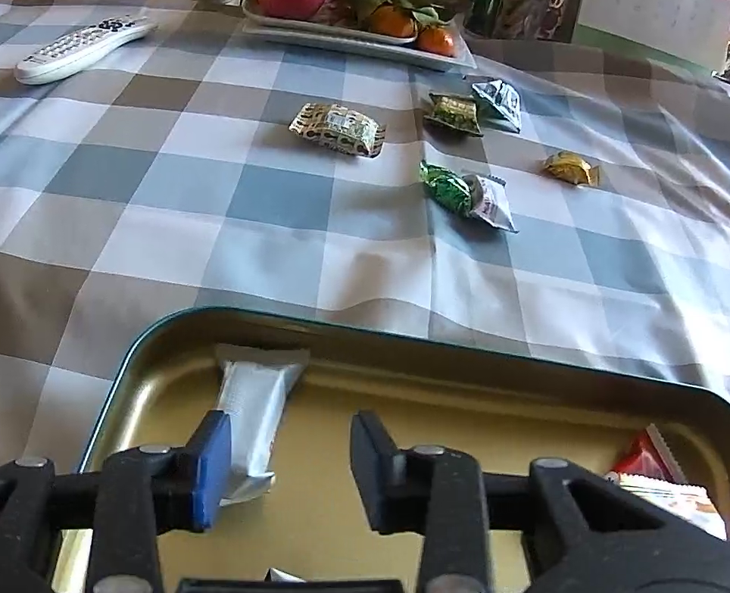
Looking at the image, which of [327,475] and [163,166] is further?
[163,166]

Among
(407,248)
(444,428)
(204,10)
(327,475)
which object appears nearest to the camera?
(327,475)

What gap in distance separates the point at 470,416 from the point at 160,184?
0.242 meters

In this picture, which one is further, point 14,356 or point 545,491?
point 14,356

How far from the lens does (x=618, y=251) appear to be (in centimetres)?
40.0

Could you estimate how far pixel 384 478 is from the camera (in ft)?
0.345

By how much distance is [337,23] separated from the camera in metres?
0.556

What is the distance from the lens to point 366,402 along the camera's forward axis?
0.250 metres

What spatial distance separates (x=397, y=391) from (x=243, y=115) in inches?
10.99

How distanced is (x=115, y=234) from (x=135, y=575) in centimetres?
28.5

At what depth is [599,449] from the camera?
0.253m

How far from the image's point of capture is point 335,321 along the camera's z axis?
11.56 inches

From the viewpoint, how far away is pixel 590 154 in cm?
50.6

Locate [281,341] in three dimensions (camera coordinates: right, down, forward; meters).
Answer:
(-0.036, 0.019, 0.243)

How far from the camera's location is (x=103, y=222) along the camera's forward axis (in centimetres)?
31.4

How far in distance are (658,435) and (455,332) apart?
12.2 centimetres

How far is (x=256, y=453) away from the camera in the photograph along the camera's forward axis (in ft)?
0.660

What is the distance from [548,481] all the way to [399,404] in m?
0.163

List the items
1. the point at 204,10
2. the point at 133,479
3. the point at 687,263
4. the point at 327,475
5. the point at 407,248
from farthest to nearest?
the point at 204,10
the point at 687,263
the point at 407,248
the point at 327,475
the point at 133,479

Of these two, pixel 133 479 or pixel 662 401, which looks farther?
pixel 662 401

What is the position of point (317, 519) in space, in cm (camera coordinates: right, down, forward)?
(-1.7, 8.9, 21.2)

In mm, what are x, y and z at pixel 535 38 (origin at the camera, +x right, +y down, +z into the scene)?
(214, -308, 614)

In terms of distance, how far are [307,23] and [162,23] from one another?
169 millimetres
